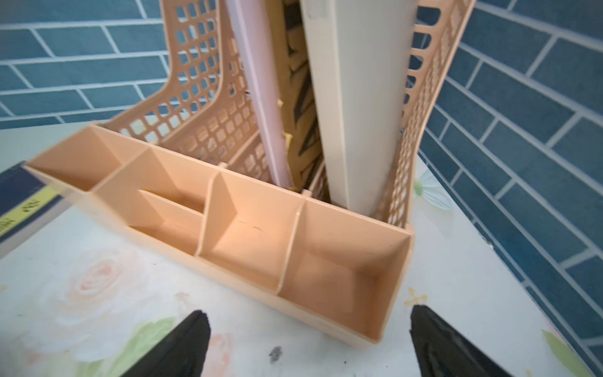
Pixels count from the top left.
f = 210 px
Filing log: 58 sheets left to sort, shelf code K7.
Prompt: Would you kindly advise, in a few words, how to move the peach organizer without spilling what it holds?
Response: Keep it upright and level.

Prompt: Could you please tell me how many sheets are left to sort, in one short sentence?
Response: There are 58 sheets left to sort.

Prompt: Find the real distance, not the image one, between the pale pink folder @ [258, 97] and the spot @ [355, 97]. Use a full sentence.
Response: The vector from the pale pink folder @ [258, 97] to the spot @ [355, 97] has a length of 6.0 cm.

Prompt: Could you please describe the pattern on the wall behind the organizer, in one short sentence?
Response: The wall has a blue brick pattern with pale lines between the bricks.

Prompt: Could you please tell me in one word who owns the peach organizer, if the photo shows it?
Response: Unknown.

